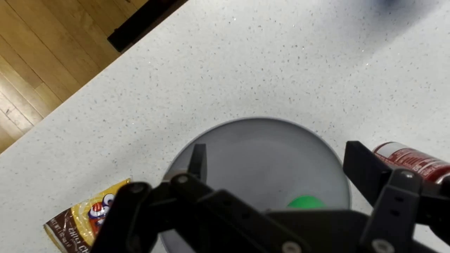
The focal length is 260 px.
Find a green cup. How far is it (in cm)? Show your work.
Position in the image: (307, 202)
Edge pixels: (290, 202), (322, 202)
Size in pixels = 322 - 290 = 32 px
Physical size ~ 4.6 cm
Depth = focal length * physical size / size in pixels = 260 * 4.6 / 32 = 37.4 cm
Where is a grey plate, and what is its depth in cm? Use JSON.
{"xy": [253, 158], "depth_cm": 34.4}
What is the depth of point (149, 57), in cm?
31.4
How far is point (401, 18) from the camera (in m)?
0.320
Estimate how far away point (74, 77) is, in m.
1.139
